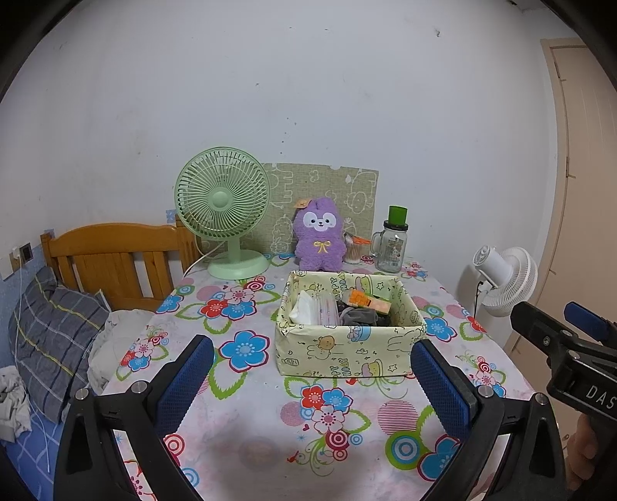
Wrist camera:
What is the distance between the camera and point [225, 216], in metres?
~0.478 m.
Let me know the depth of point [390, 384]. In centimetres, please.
~30.3 cm.
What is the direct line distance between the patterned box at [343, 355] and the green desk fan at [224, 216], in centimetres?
~36.9 cm.
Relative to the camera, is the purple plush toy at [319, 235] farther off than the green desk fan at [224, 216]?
Yes.
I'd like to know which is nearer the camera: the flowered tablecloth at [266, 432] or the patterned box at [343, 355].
The flowered tablecloth.
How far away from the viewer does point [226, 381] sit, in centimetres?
~29.7 cm.
